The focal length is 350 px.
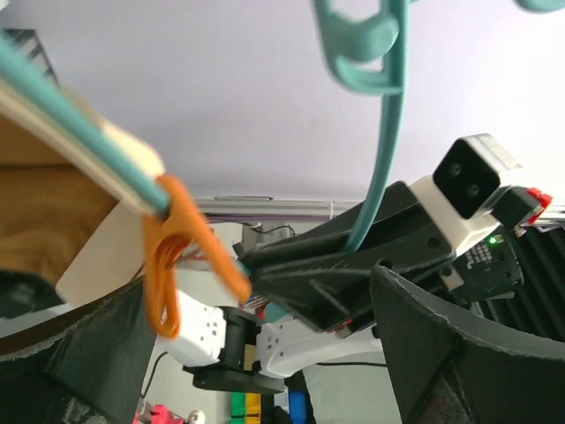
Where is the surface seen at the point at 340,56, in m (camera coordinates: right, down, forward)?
(0.014, -0.043, 0.094)

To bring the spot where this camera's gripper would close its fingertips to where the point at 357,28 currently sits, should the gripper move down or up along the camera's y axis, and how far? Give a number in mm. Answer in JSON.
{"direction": "up", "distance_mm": 72}

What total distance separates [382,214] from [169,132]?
424 millimetres

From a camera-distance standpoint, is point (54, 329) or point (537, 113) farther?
point (537, 113)

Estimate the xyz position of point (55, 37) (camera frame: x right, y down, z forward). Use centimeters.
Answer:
(-29.1, -22.1, 42.5)

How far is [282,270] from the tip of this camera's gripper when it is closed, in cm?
3.5

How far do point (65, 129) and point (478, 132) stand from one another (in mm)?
609

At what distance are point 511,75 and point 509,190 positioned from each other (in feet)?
1.255

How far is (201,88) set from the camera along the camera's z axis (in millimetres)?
483

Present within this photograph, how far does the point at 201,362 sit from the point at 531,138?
612mm

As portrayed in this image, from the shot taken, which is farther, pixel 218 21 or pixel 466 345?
pixel 218 21

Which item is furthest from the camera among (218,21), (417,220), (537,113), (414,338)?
(537,113)

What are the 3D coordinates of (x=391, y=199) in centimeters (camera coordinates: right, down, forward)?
(6.7, -1.0, 22.4)

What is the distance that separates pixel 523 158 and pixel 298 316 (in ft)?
1.931

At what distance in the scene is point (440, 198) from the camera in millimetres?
233

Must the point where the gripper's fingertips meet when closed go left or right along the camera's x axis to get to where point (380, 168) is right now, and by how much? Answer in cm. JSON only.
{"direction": "right", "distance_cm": 4.9}

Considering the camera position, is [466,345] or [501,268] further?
[501,268]

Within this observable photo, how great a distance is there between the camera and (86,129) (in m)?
0.086

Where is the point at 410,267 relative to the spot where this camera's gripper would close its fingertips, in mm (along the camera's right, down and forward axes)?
(79, 6, 51)

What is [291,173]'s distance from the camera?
0.613 metres

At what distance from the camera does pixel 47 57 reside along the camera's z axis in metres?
0.444

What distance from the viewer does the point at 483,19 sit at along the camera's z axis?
422 mm

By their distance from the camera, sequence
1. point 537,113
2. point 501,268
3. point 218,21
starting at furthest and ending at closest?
point 537,113
point 218,21
point 501,268

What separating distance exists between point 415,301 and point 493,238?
20.4 centimetres

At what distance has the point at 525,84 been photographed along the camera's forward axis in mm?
492

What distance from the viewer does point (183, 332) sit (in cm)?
35.5

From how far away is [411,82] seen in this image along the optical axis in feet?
1.591
